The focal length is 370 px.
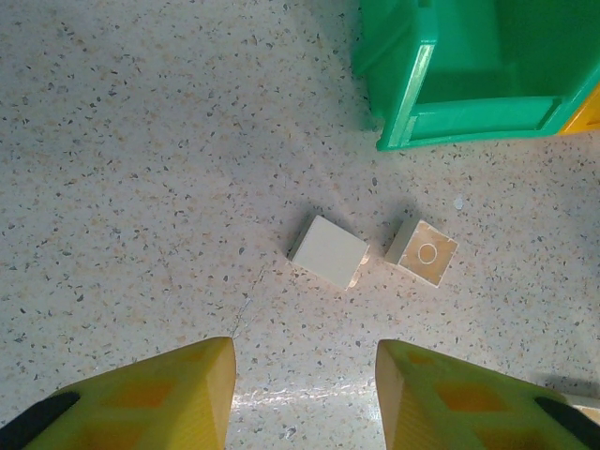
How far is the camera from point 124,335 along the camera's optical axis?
8.06 inches

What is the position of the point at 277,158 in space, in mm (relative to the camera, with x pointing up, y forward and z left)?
(40, 221, 14)

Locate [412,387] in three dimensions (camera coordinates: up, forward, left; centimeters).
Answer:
(-2.9, 6.5, -2.0)

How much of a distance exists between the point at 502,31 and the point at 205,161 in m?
0.216

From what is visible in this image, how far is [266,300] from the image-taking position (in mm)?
222

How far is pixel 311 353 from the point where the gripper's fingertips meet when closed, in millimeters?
144

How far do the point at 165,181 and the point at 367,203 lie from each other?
0.123m

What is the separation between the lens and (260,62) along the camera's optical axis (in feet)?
0.714

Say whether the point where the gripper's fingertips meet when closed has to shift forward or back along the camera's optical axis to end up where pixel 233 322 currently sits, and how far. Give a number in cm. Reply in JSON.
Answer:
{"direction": "forward", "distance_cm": 12.5}

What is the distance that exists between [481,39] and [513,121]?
2.81 inches

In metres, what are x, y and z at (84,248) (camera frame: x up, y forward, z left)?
(-0.013, 0.199, 0.118)

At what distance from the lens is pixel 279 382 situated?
225 mm

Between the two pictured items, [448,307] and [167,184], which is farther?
[448,307]

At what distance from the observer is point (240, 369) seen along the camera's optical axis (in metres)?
0.220

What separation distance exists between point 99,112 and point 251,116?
0.083 meters

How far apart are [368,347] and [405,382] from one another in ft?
0.587

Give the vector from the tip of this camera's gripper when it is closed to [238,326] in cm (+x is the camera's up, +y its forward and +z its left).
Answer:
(-2.7, 12.6, 3.8)

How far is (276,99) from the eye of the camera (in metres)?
0.220

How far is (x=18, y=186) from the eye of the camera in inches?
7.53

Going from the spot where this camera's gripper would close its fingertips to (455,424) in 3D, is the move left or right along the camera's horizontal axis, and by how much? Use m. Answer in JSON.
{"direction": "right", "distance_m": 0.022}

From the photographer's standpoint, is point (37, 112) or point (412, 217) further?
point (412, 217)

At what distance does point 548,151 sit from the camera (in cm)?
26.5

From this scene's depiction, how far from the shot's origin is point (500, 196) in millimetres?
257

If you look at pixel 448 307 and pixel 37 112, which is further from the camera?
pixel 448 307

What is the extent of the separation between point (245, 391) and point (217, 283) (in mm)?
68
